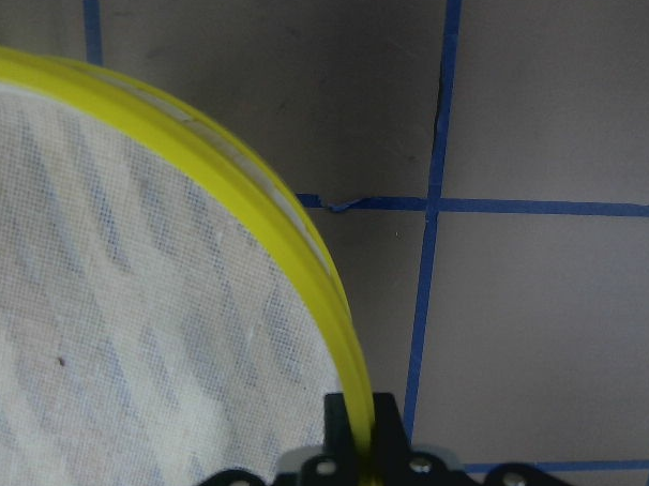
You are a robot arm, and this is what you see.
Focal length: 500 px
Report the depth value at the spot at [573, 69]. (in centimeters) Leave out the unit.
34.6
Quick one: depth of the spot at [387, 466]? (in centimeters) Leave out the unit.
11.6
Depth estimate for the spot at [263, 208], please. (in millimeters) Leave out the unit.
112
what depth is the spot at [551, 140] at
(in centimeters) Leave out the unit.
36.0
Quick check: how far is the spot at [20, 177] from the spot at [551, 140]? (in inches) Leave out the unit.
13.2
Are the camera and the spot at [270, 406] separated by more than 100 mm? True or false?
true
